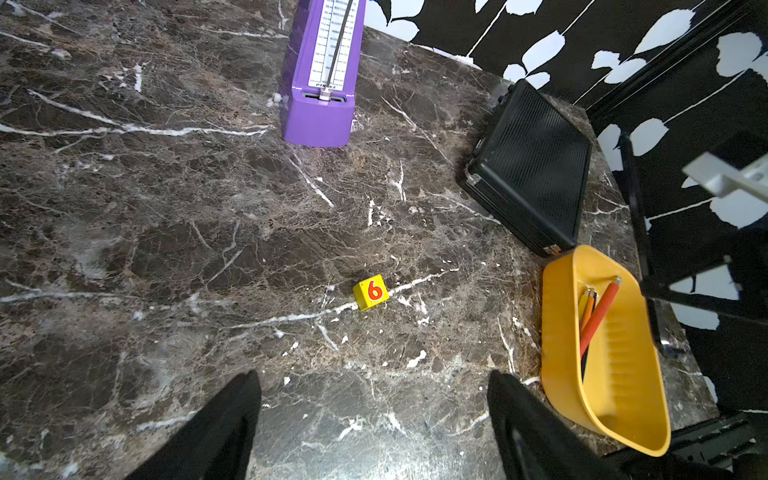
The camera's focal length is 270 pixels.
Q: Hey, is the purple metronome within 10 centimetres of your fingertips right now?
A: no
